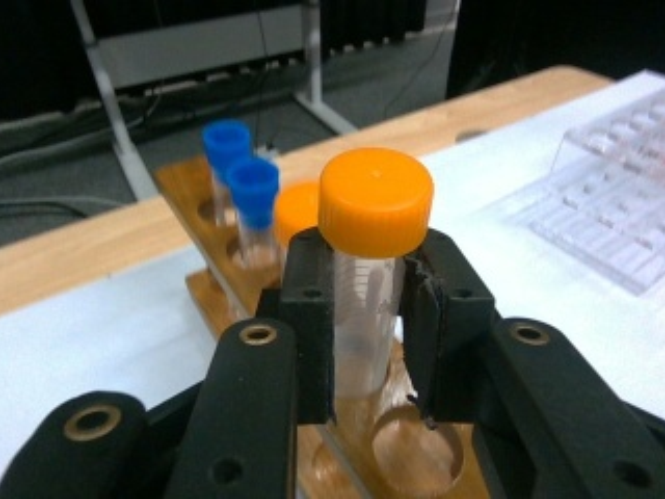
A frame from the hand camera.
Query: Point to a tube, then give the depth in inches.
Result: (364,312), 3.4 inches
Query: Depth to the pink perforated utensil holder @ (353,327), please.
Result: This image doesn't seem to have a pink perforated utensil holder in it.
